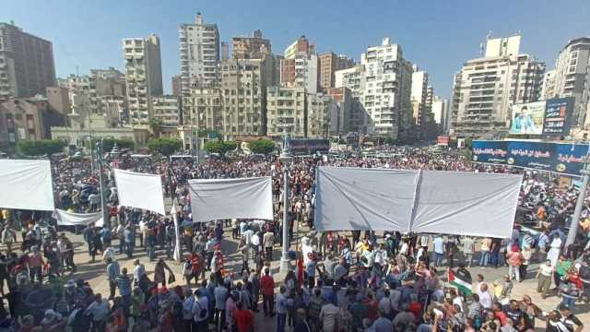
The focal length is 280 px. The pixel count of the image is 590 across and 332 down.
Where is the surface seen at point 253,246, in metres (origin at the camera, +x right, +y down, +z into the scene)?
(-1.46, 2.88, 10.02)

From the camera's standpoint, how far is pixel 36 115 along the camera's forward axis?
59.6 m

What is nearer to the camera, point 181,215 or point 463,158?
point 181,215

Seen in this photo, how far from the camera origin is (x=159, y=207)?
28.8 feet

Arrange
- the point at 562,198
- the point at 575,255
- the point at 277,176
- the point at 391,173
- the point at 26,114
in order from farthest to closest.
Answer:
the point at 26,114 > the point at 277,176 > the point at 562,198 > the point at 575,255 > the point at 391,173

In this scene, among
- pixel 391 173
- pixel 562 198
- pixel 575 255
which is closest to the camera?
pixel 391 173

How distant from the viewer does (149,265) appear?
1011cm

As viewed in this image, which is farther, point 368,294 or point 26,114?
point 26,114

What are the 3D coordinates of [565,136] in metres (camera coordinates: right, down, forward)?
(28.70, -3.08, 29.80)

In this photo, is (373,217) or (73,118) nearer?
(373,217)

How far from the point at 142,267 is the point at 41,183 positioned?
5.23 meters

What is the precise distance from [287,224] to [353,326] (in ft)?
12.9

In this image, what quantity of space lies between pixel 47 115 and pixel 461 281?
8367 cm

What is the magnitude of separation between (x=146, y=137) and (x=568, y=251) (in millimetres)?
72607

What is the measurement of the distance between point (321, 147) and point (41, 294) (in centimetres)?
5134

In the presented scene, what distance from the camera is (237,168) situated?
95.7 ft

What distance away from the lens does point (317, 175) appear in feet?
25.6

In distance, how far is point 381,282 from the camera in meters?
7.54

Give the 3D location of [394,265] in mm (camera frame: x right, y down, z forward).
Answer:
(3046, 3046, 8633)

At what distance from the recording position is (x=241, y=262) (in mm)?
10336

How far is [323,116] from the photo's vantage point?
7650 centimetres

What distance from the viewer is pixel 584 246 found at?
32.1 ft

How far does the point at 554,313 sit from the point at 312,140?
50012mm
